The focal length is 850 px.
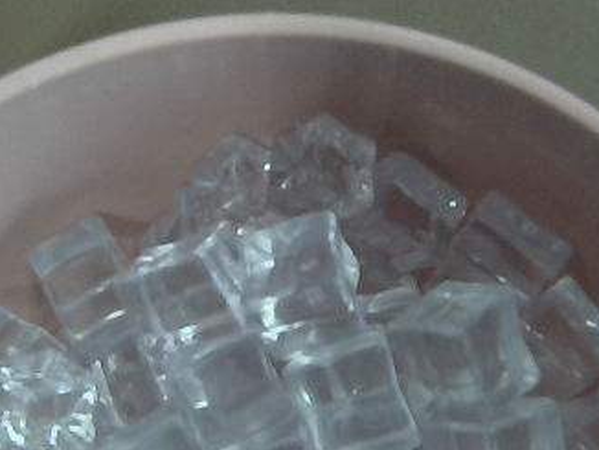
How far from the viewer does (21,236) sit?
19.5 cm

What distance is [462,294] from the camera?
187 millimetres

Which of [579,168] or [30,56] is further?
[30,56]

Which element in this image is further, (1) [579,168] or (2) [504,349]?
(2) [504,349]

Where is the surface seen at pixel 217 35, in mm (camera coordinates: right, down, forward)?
(-13, -31, 140)

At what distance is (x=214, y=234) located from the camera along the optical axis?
0.185 metres

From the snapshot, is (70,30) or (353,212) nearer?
(353,212)

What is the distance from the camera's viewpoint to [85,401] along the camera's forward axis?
18.5cm

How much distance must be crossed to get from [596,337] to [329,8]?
0.112 m

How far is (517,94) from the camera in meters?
0.148

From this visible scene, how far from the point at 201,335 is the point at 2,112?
67mm

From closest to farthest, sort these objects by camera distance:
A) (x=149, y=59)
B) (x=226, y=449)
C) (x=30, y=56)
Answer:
(x=149, y=59) < (x=226, y=449) < (x=30, y=56)

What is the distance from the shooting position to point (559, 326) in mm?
193

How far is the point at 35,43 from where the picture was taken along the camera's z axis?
0.232 metres

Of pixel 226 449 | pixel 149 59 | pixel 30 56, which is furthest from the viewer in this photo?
pixel 30 56

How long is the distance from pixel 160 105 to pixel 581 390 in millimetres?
112

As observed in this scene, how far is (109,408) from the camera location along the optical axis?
0.185 m

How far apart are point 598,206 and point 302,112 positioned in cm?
6.3

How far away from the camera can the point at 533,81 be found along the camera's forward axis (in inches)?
5.73

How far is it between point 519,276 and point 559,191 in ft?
0.090

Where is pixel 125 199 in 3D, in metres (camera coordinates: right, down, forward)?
(-0.041, -0.006, 0.201)

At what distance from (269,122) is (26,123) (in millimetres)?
56

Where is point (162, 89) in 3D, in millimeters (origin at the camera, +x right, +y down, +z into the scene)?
(-25, -25, 157)
